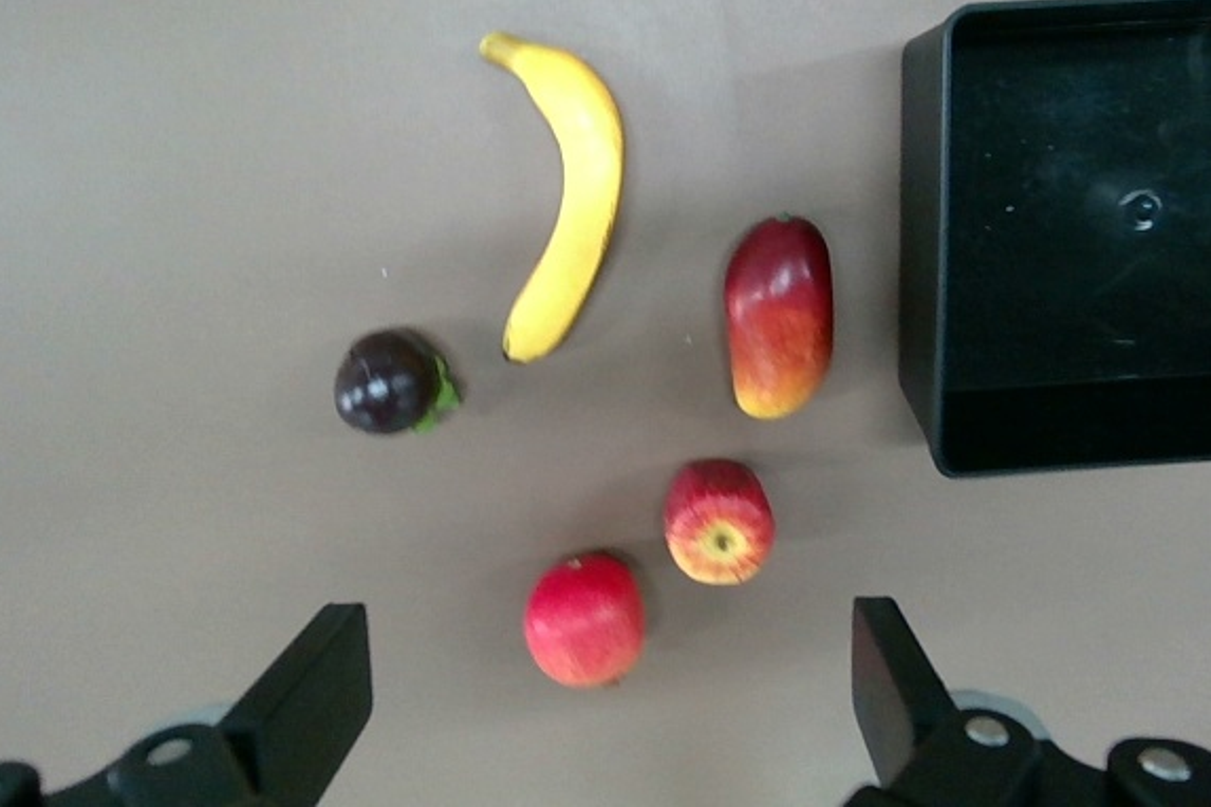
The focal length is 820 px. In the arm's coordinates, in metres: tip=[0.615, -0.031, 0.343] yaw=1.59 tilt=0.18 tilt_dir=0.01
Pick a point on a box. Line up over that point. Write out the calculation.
Box: pixel (926, 239)
Where the gripper would land: (651, 255)
Error right in the picture ≈ 0.147 m
Error up in the picture ≈ 0.020 m
Picture right, in the arm's axes = (cos(yaw), sin(yaw)) = (cos(1.59), sin(1.59)) = (-0.019, 1.000)
Picture up, in the arm's axes = (-sin(yaw), cos(yaw)) = (-1.000, -0.019)
Move = error right × picture right + error up × picture up = 0.147 × (-0.019, 1.000) + 0.020 × (-1.000, -0.019) = (-0.023, 0.147) m
New position = tip + move = (0.615, -0.031) + (-0.023, 0.147) = (0.592, 0.116) m
Length of the move = √((-0.023)² + 0.147²) = 0.149 m
Lined up already (within 0.02 m)? 0.149 ≥ 0.02, so no
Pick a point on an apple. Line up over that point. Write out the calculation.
Apple: pixel (719, 520)
Where the gripper would land: (651, 255)
Error right in the picture ≈ 0.038 m
Error up in the picture ≈ -0.147 m
Picture right, in the arm's axes = (cos(yaw), sin(yaw)) = (cos(1.59), sin(1.59)) = (-0.019, 1.000)
Picture up, in the arm's axes = (-sin(yaw), cos(yaw)) = (-1.000, -0.019)
Move = error right × picture right + error up × picture up = 0.038 × (-0.019, 1.000) + (-0.147) × (-1.000, -0.019) = (0.146, 0.041) m
New position = tip + move = (0.615, -0.031) + (0.146, 0.041) = (0.761, 0.010) m
Length of the move = √(0.146² + 0.041²) = 0.152 m
Lined up already (within 0.02 m)? 0.152 ≥ 0.02, so no
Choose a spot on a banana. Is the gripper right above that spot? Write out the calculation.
Banana: pixel (567, 195)
Where the gripper would land: (651, 255)
Error right in the picture ≈ -0.046 m
Error up in the picture ≈ 0.042 m
Picture right, in the arm's axes = (cos(yaw), sin(yaw)) = (cos(1.59), sin(1.59)) = (-0.019, 1.000)
Picture up, in the arm's axes = (-sin(yaw), cos(yaw)) = (-1.000, -0.019)
Move = error right × picture right + error up × picture up = -0.046 × (-0.019, 1.000) + 0.042 × (-1.000, -0.019) = (-0.041, -0.047) m
New position = tip + move = (0.615, -0.031) + (-0.041, -0.047) = (0.574, -0.078) m
Length of the move = √((-0.041)² + (-0.047)²) = 0.062 m
Lined up (within 0.02 m)? 0.062 ≥ 0.02, so no
